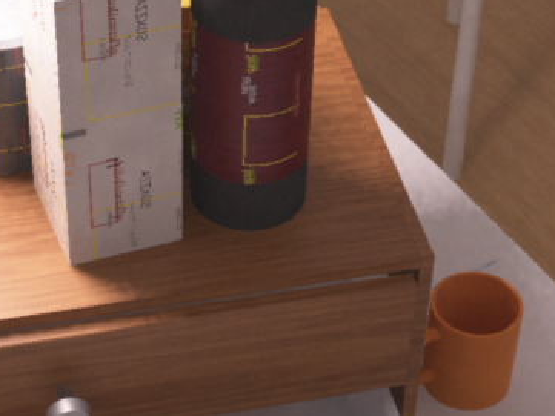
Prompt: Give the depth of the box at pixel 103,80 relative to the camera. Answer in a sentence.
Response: In camera coordinates, the box at pixel 103,80 has a depth of 40.5 inches.

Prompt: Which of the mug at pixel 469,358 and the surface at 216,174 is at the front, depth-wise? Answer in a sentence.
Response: For the mug at pixel 469,358 versus the surface at 216,174, closer to the camera is the surface at 216,174.

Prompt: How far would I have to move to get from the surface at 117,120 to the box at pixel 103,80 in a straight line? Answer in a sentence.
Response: The actual distance between the surface at 117,120 and the box at pixel 103,80 is close to 1.3 inches.

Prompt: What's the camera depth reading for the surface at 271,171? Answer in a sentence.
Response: Seen from the camera, the surface at 271,171 lies at a depth of 43.8 inches.

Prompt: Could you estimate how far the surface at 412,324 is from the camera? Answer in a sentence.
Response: The surface at 412,324 lies at roughly 45.4 inches from the camera.

